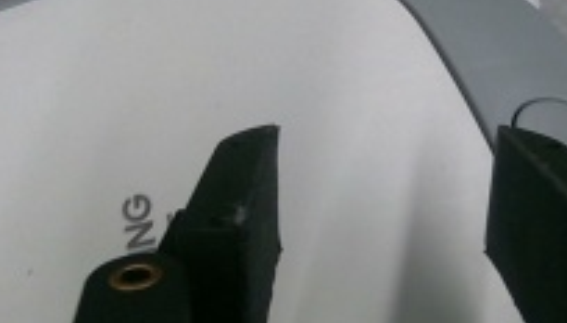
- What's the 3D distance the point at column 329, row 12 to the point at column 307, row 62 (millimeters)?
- Estimated: 16 millimeters.
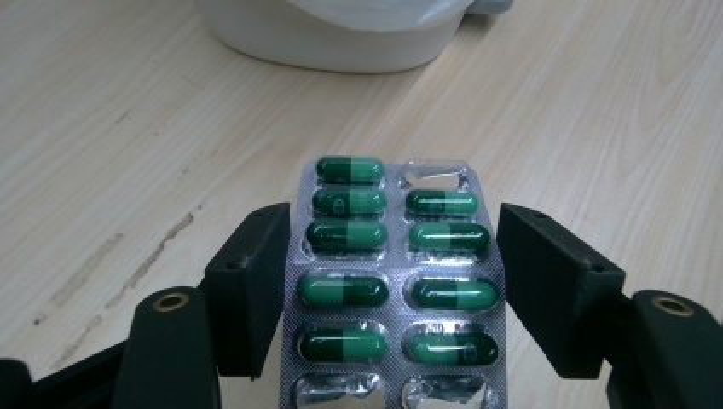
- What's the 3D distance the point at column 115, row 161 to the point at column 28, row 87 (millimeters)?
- Estimated: 86 millimeters.
